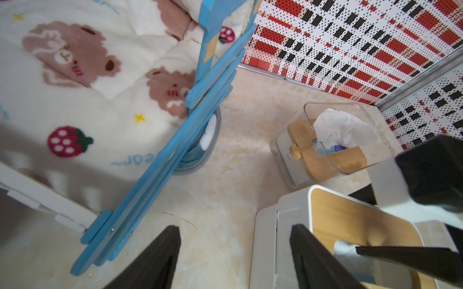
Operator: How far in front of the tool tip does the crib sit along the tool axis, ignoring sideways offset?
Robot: 11 mm.
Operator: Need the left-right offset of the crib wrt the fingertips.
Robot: 85 mm to the left.
